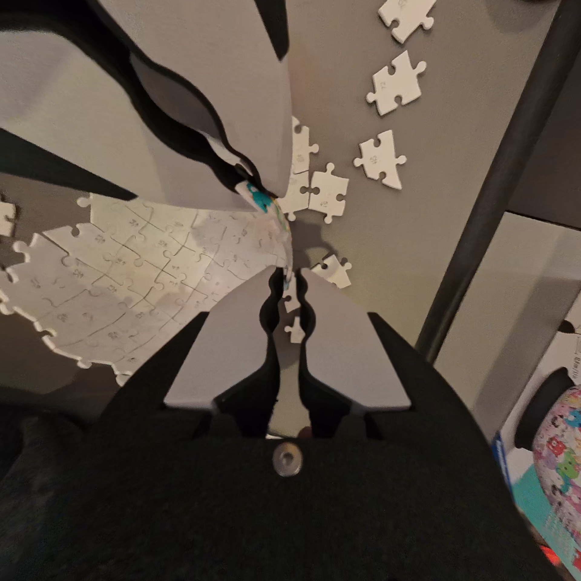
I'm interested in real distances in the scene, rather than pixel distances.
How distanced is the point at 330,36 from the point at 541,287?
24.7 centimetres

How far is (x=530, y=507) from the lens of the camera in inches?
7.70

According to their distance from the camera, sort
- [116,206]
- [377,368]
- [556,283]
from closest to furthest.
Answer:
1. [377,368]
2. [116,206]
3. [556,283]

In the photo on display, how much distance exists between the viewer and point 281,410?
0.778 feet

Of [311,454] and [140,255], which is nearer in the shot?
[311,454]

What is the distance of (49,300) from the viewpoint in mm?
120

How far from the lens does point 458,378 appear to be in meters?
0.22

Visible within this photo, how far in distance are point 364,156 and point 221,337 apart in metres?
0.17

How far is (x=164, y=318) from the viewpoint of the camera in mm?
168

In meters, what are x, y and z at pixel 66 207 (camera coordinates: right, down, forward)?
(-0.177, -0.066, 0.193)

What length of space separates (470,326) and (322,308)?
184mm

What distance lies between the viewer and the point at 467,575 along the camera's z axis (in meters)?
0.04

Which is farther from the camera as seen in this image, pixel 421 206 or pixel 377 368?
pixel 421 206

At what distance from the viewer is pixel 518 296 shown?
0.662ft

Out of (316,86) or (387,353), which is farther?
(316,86)

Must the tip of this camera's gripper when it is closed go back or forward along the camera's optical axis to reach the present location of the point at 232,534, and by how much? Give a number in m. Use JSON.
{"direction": "back", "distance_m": 0.103}

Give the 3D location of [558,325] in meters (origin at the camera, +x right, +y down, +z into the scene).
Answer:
(0.228, 0.029, 0.207)

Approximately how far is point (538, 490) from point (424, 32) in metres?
0.35

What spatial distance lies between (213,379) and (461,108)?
0.23m

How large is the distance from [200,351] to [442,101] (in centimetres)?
22.0

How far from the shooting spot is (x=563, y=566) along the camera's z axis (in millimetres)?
177

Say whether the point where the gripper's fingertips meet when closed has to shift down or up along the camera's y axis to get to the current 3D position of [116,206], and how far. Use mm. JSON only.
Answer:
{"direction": "up", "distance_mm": 41}

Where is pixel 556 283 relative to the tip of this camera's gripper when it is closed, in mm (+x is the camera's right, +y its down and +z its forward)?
(217, 4, 55)

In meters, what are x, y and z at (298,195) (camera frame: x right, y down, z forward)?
(0.006, -0.072, 0.185)

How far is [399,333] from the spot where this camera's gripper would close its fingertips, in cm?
12.8

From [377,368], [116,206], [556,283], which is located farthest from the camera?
[556,283]

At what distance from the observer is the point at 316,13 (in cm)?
15.8
